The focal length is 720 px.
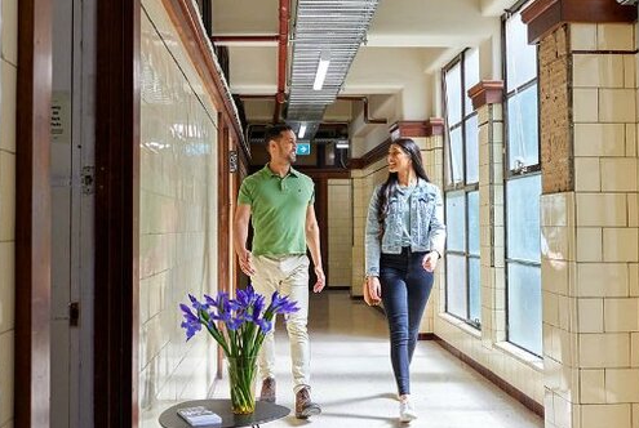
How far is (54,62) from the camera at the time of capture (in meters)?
2.27

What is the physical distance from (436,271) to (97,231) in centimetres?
612

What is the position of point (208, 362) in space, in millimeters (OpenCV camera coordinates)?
(-837, 1126, 5523)

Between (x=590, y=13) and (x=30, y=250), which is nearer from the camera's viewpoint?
(x=30, y=250)

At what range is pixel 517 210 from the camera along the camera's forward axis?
560cm

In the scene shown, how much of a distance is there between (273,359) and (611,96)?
2676 millimetres

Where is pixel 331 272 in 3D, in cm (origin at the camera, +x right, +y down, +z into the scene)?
(25, 121, 1500)

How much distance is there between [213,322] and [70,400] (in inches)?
25.7

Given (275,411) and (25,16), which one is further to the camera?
(275,411)

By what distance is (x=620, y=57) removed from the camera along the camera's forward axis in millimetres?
3488

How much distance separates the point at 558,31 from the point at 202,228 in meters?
2.58

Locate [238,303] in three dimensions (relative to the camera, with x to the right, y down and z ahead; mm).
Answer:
(-309, 342, 2780)

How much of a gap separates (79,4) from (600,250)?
8.37 feet

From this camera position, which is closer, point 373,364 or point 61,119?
point 61,119

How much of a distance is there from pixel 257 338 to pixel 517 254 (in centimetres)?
339

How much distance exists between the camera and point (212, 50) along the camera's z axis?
478 centimetres

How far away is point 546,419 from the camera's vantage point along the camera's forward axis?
12.4 ft

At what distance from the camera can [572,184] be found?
11.4ft

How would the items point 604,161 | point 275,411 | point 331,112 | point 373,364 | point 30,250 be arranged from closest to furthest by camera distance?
point 30,250 → point 275,411 → point 604,161 → point 373,364 → point 331,112

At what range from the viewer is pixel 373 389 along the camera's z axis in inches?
221

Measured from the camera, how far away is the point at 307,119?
8658 millimetres

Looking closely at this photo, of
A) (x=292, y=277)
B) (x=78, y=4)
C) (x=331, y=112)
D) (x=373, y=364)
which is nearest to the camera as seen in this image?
(x=78, y=4)

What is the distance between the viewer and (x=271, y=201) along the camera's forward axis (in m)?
4.81
